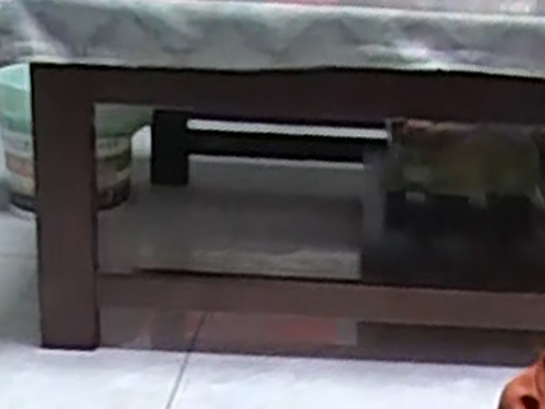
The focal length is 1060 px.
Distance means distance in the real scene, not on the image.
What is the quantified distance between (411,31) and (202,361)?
1.754ft

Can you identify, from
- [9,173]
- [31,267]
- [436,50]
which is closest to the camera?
[436,50]

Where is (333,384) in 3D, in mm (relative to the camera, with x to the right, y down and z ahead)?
(82, 238, 1412)

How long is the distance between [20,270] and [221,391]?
22.29 inches

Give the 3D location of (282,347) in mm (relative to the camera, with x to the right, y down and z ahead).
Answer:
(15, 207, 1544)

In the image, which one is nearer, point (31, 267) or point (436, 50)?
point (436, 50)

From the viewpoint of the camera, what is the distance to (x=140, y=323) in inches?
58.38

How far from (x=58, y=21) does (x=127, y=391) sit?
1.592 ft

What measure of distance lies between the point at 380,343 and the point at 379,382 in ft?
0.381

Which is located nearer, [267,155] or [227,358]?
[227,358]

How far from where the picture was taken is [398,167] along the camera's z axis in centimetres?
191.3

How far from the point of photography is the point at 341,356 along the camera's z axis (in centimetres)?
151.7

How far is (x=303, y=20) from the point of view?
1.360 meters

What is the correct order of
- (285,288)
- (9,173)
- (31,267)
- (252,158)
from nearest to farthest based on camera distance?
(285,288) < (31,267) < (9,173) < (252,158)

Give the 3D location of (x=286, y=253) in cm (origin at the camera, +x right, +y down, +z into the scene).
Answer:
(3.5, 11.9, 256.9)

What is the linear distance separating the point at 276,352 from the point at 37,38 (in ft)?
1.777

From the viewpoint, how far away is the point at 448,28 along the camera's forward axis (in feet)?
4.399

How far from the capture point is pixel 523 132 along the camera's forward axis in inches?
60.62

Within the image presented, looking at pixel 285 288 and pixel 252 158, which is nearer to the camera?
pixel 285 288

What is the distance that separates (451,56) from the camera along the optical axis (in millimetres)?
1340

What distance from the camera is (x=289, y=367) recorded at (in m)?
1.453

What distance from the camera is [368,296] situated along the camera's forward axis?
1515 millimetres

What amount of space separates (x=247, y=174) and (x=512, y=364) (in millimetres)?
913
